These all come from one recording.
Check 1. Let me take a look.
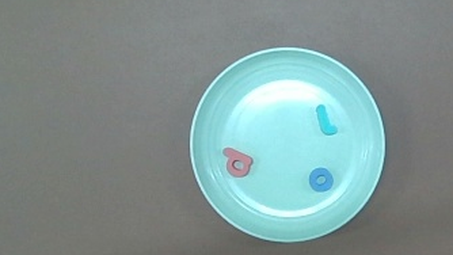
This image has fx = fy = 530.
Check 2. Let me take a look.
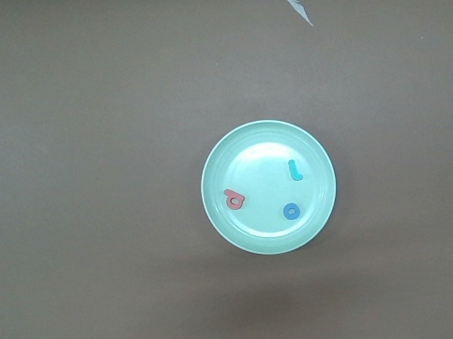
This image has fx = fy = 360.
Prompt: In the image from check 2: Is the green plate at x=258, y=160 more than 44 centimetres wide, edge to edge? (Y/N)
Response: N

